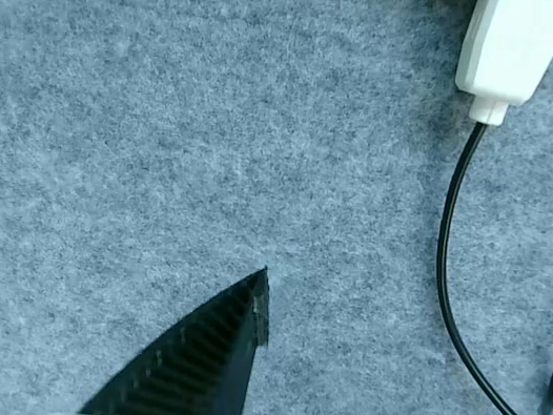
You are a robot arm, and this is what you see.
How far does the camera sit from point (281, 58)? Roughly is fine.
~161 mm
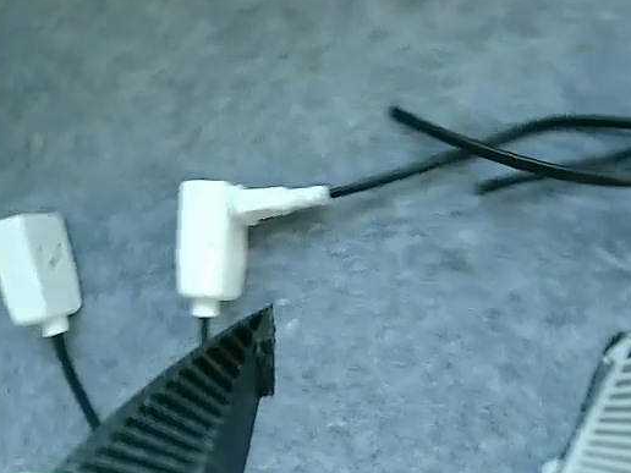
How far does the camera sit from point (352, 322)? Roughly is fine.
~241 mm
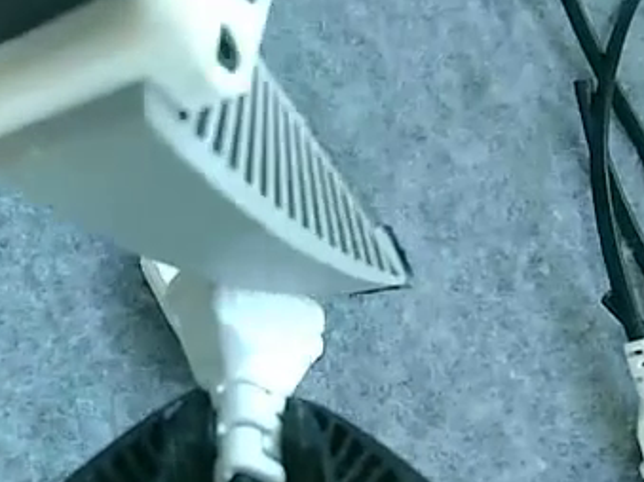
How far does the camera sit from point (553, 74)? Roughly is fine.
~276 mm
